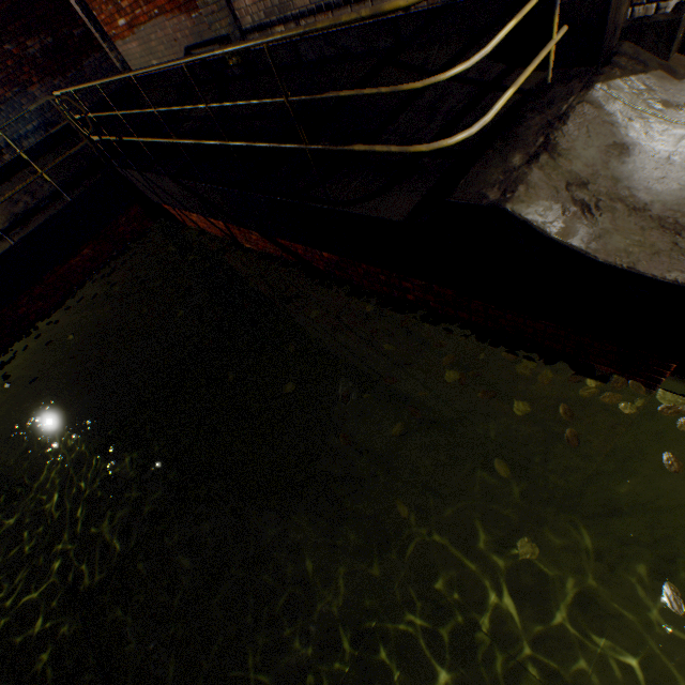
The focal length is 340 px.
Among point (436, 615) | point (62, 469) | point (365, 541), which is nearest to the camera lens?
point (436, 615)

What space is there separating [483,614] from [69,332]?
9287 mm

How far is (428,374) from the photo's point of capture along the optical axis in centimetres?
520

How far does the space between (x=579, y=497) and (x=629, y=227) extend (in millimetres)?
4292

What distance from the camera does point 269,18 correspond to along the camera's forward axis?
483 cm

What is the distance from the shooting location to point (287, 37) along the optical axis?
227 centimetres

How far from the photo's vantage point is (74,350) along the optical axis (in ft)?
24.7

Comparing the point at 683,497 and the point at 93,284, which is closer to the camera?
the point at 683,497

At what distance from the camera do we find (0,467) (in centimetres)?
968

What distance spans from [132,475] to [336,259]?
7.90 meters

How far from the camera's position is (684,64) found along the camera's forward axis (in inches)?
106

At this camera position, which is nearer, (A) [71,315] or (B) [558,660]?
(B) [558,660]

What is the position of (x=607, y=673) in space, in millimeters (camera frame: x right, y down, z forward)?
(3375, 4220, 4363)

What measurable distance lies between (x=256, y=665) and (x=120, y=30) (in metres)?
12.6

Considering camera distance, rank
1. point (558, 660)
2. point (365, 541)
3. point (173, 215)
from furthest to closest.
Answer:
point (173, 215)
point (365, 541)
point (558, 660)

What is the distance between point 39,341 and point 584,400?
9329mm

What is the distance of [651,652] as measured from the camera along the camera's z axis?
14.0 ft

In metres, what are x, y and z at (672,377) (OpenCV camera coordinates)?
(2.60, 0.27, 2.70)

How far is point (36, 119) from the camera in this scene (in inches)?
291

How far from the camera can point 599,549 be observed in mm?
4754

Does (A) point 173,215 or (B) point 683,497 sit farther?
(A) point 173,215

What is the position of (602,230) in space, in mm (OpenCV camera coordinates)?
(1599, -689, 2109)

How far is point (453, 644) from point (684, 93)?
6925 millimetres
